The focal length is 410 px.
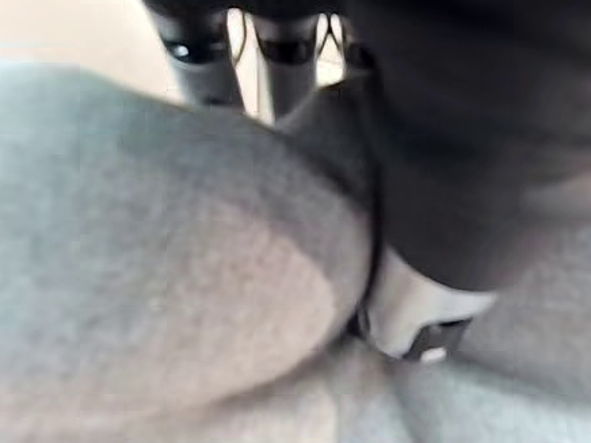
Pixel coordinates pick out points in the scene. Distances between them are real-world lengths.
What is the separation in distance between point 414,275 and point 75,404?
0.06m

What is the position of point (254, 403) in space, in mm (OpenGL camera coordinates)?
(-8, -35, -82)

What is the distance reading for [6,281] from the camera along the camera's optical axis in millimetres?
71

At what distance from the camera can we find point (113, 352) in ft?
0.24

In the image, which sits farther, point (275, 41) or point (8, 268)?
point (275, 41)

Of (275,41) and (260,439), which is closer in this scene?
(260,439)

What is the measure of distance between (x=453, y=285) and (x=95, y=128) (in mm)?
72

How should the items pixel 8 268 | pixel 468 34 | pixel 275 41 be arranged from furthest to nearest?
pixel 275 41, pixel 8 268, pixel 468 34

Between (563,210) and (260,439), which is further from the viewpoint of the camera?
(260,439)

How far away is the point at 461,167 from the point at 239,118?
4.6cm

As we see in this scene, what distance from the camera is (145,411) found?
0.247 ft

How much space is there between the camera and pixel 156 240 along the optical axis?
2.98 inches

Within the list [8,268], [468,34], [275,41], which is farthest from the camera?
[275,41]

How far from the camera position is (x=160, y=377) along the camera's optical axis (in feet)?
0.25

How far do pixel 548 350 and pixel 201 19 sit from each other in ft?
0.35

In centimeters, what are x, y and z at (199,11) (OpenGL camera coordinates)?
(-2.0, 4.5, -8.9)

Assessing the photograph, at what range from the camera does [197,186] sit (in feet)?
0.26

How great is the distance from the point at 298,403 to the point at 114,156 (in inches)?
2.34

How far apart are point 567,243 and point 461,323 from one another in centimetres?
2.6

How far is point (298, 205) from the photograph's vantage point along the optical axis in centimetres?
8.0

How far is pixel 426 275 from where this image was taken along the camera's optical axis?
0.247 feet

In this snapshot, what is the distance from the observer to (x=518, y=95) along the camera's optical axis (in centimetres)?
4.7

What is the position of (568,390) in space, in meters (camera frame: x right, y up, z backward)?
(0.058, -0.036, -0.081)
